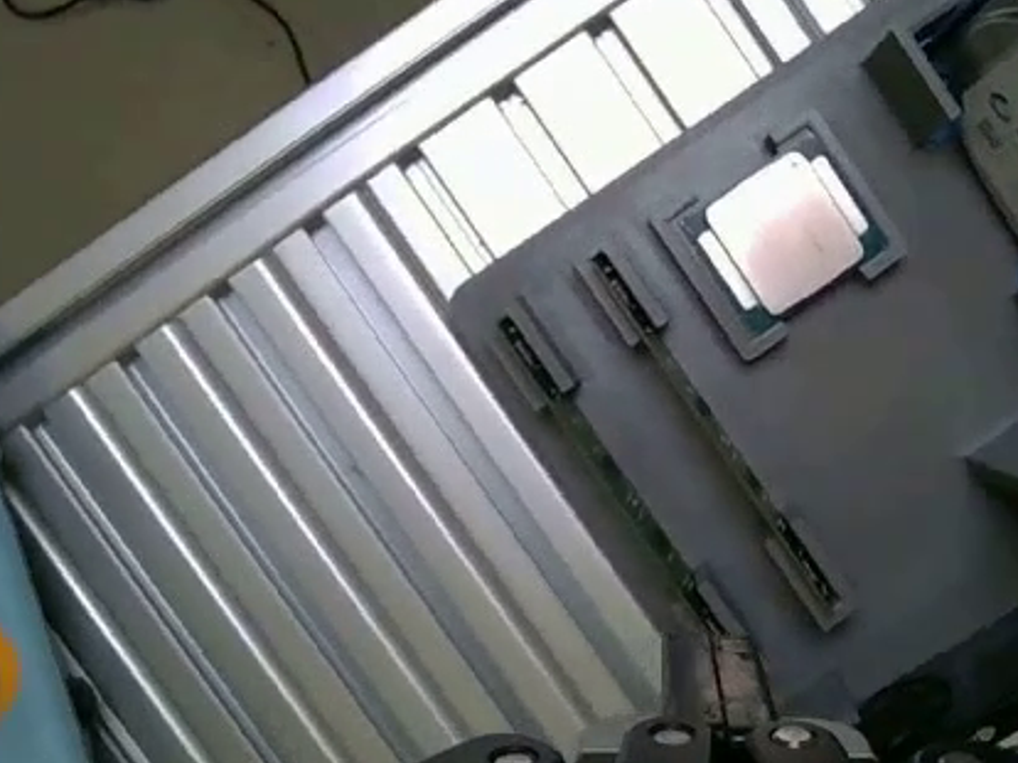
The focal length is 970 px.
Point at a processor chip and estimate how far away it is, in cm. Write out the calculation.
Location: (788, 230)
Opposite edges: (719, 277), (846, 192)
Apparent size = √((846 - 719)² + (277 - 192)²) = 153 px
True size ≈ 4.9 cm
Distance from the camera = focal length × true size / apparent size = 970 × 4.9 / 153 = 31.1 cm
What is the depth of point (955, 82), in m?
0.295
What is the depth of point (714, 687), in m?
0.134
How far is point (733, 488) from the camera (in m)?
0.328
